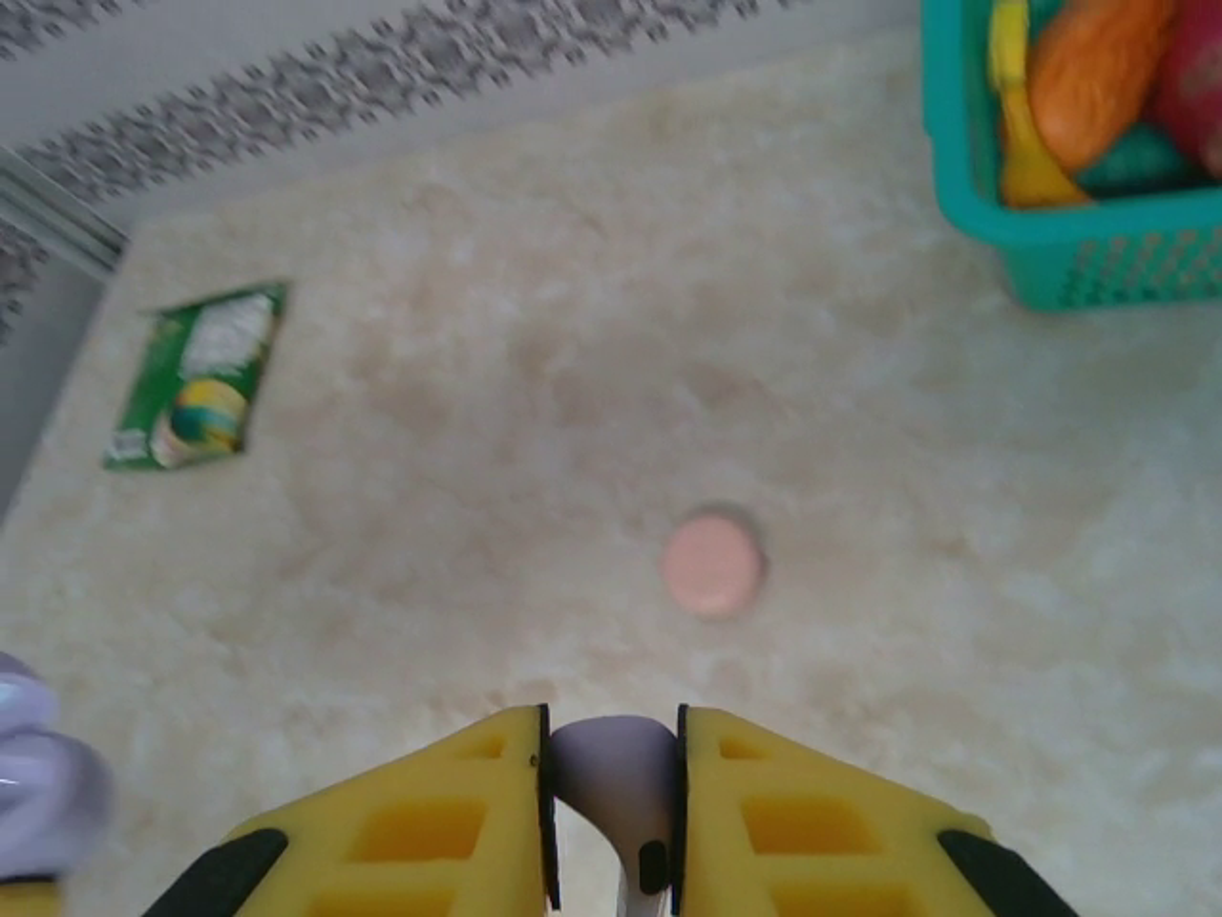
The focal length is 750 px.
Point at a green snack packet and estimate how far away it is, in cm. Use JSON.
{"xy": [197, 375], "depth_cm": 55.4}
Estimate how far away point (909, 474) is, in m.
0.354
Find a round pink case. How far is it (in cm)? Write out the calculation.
Position in the image: (716, 562)
Endpoints: (663, 578), (762, 547)
Size in pixels = sqrt((762 - 663)**2 + (578 - 547)**2) = 104 px
Physical size ~ 4.9 cm
Distance = focal length * physical size / size in pixels = 750 * 4.9 / 104 = 35.3 cm
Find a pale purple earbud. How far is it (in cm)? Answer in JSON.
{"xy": [615, 767], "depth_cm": 9.0}
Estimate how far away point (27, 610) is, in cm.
56.2
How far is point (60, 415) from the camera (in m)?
0.654
